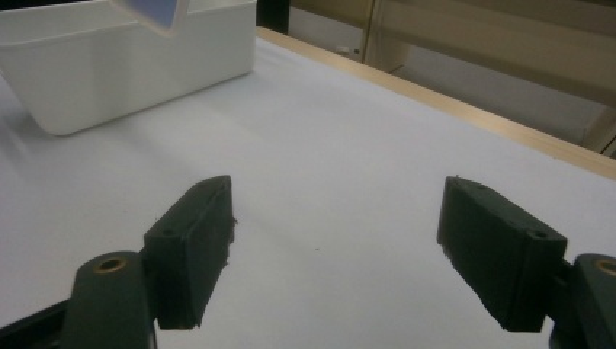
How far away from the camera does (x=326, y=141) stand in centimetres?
33.7

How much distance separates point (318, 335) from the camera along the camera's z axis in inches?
7.47

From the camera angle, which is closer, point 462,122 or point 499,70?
point 462,122

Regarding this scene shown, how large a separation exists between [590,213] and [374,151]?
0.196 metres

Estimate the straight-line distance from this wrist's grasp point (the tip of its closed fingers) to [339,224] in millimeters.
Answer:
147

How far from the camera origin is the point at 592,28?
3.725 feet

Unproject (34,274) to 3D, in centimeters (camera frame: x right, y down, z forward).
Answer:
(-17.8, 6.5, 20.4)

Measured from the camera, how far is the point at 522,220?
72mm

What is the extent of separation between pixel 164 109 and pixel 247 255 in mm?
220

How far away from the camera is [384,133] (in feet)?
1.172

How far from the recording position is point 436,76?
2.105 meters

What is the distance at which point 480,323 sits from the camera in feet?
0.650

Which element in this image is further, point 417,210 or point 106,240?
point 417,210

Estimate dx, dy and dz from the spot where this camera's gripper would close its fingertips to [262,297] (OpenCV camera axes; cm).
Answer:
(-3.8, 7.3, 9.2)

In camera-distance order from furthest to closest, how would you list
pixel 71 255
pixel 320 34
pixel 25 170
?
pixel 320 34, pixel 25 170, pixel 71 255

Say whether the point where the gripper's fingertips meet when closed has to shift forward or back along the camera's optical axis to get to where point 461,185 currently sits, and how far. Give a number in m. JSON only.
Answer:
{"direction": "back", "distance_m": 0.023}

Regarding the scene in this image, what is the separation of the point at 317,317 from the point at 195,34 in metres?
0.316

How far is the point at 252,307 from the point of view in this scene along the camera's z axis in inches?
7.85

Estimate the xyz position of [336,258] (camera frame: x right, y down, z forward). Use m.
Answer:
(0.021, 0.061, 0.231)

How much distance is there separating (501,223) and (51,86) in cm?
35.1

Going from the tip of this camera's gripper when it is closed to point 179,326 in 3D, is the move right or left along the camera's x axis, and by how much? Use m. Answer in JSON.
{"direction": "left", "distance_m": 0.037}

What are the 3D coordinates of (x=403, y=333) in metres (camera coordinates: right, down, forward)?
(0.059, 0.098, 0.194)

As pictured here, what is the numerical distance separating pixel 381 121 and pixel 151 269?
34.1 cm

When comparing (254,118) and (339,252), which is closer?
(339,252)

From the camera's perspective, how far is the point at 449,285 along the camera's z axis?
219 mm

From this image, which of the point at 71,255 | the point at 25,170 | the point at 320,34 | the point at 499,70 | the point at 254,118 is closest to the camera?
the point at 71,255

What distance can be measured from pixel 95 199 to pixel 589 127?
2081 millimetres
